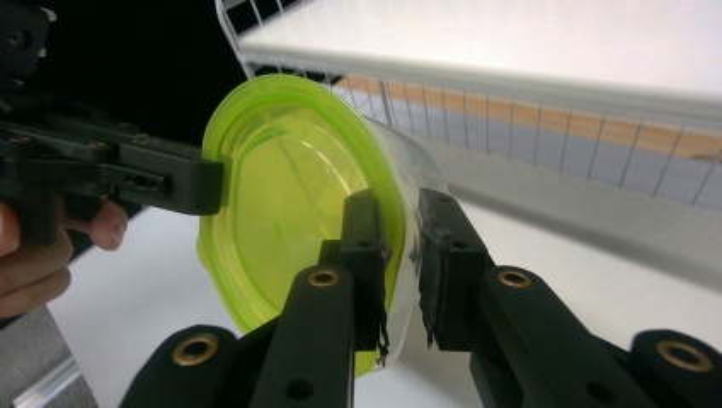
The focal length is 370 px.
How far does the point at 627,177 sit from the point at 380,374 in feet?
0.951

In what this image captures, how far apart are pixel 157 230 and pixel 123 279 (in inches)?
2.96

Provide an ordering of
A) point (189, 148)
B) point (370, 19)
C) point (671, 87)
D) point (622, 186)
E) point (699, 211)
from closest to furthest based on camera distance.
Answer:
1. point (671, 87)
2. point (189, 148)
3. point (370, 19)
4. point (699, 211)
5. point (622, 186)

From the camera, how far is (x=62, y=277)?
0.207 m

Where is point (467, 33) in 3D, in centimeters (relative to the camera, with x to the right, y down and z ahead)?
(6.0, -9.6, 20.7)

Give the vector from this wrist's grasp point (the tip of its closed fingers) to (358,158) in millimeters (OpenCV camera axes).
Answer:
(-9, -21, 7)

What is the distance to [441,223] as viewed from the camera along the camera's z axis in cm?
8.9

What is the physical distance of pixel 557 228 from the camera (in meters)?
0.320

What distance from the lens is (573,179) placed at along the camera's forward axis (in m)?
0.356

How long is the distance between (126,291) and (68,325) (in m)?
0.064

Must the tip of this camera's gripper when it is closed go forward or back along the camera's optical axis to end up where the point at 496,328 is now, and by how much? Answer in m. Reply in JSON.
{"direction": "back", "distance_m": 0.047}

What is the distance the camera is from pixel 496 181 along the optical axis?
14.87 inches

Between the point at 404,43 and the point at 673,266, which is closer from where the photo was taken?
the point at 404,43

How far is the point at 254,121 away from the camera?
0.156 meters

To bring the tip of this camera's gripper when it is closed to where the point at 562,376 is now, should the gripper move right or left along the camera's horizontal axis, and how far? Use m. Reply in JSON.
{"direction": "right", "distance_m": 0.018}

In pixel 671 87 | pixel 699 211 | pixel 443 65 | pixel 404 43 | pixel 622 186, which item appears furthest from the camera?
pixel 622 186

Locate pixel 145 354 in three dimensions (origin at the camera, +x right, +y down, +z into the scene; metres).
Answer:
(-0.203, 0.143, 0.347)

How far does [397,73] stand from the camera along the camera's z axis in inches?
8.32

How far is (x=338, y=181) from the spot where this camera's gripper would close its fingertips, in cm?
3.2

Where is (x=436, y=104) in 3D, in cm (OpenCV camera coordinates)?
(10.8, -14.0, 52.1)

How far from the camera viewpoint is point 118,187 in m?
0.145

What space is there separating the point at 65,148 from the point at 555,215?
347mm

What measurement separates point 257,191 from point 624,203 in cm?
31.9

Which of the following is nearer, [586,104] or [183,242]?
[586,104]

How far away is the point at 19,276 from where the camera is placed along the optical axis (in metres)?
0.186

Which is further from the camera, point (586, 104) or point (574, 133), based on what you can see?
point (574, 133)

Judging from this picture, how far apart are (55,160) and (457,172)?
34.3 cm
